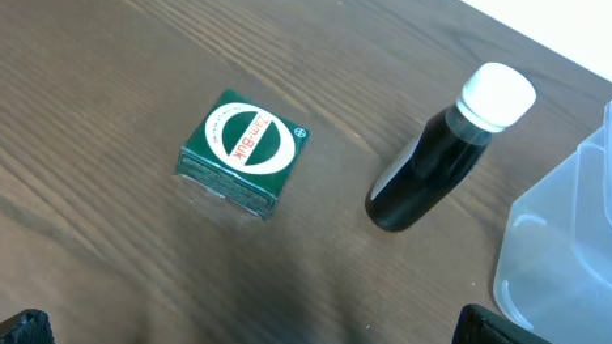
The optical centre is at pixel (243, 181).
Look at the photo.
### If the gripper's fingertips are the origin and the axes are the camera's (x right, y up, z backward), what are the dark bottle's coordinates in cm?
(10.6, 4.6, -13.6)

